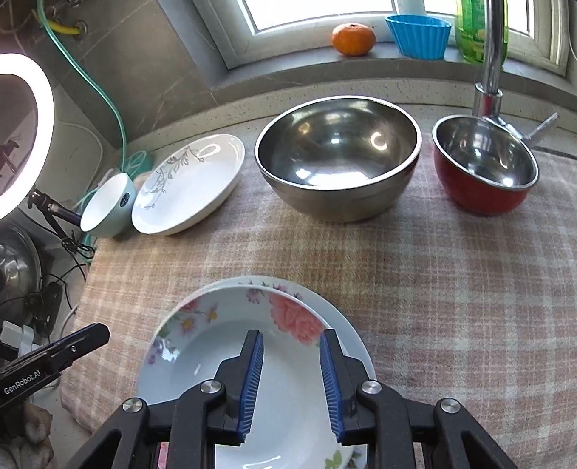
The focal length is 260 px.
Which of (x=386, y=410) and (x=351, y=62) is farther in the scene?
(x=351, y=62)

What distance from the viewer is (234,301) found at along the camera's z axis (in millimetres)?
192

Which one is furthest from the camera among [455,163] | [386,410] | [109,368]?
[109,368]

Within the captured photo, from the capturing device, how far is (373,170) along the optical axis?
0.761ft

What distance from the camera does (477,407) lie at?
4.86 inches

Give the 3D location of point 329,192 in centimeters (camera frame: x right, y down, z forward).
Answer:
(2.8, -2.9, 17.6)

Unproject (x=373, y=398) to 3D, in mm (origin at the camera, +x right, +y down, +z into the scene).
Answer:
(25, 48, 64)

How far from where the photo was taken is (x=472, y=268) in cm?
18.4

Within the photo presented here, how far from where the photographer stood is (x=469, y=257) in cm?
19.0

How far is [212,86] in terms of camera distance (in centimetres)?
45.3

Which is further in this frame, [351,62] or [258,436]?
[351,62]

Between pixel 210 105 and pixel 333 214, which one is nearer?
pixel 333 214

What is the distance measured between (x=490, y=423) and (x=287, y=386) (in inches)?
6.56

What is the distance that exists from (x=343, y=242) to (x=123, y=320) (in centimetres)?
27.6

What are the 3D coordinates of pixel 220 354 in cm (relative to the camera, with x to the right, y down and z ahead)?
(-5.7, 9.9, 19.7)

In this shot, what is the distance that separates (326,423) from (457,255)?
17.3 cm

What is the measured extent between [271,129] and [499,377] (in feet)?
0.99

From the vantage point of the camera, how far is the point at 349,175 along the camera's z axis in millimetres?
248

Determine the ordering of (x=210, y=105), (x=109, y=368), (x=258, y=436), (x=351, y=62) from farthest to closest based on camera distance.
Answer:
(x=210, y=105) > (x=351, y=62) > (x=109, y=368) > (x=258, y=436)

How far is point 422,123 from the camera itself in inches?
13.82

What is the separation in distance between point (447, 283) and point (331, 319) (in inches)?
4.07

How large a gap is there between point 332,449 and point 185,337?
0.477 ft

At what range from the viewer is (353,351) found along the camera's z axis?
0.16m
